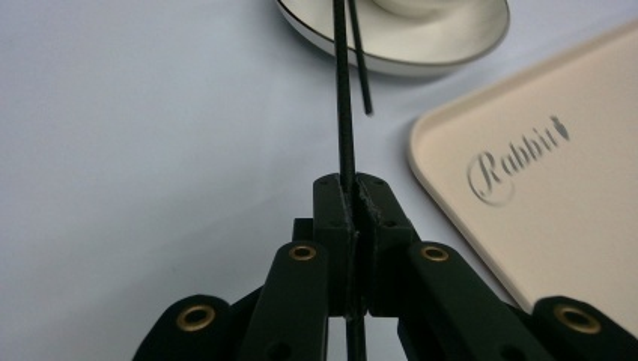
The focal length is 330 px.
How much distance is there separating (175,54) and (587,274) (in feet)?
0.917

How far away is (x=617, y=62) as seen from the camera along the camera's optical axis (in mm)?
279

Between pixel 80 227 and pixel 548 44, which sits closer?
pixel 80 227

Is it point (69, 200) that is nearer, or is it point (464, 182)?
point (69, 200)

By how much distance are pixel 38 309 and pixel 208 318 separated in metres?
0.131

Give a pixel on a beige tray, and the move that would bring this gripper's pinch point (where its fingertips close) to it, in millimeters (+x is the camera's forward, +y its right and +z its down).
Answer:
(542, 187), offset (89, 130, -3)

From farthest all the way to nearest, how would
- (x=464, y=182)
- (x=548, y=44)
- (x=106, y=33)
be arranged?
(x=548, y=44), (x=106, y=33), (x=464, y=182)

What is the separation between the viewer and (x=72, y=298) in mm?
140

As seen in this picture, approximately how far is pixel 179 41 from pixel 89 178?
0.111 m

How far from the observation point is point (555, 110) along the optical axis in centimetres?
23.8

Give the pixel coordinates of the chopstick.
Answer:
(345, 113)

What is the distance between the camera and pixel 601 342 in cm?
5.1

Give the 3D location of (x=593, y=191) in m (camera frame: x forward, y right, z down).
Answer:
(0.206, 0.175, 0.007)

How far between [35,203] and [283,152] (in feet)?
0.409

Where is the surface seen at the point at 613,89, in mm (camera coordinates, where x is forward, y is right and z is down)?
(259, 235, -73)

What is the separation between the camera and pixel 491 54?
0.870ft

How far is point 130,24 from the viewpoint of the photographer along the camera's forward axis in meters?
0.223

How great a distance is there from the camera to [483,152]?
0.684 feet

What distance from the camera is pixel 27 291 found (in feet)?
0.458
